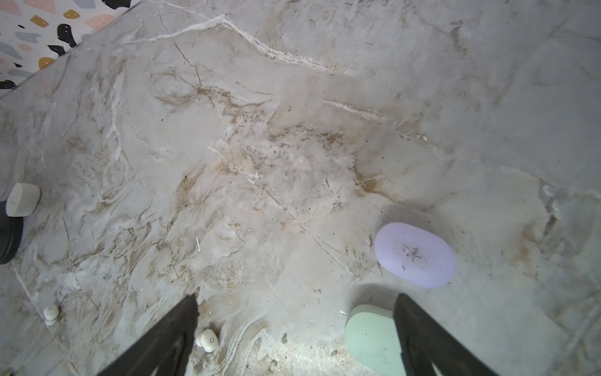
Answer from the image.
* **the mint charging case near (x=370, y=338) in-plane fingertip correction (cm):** right by 6.1 and down by 9.1
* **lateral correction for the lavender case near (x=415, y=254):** right
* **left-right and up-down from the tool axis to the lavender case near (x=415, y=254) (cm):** right by 9.5 and down by 3.1
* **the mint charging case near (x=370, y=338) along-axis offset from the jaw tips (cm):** 3.7
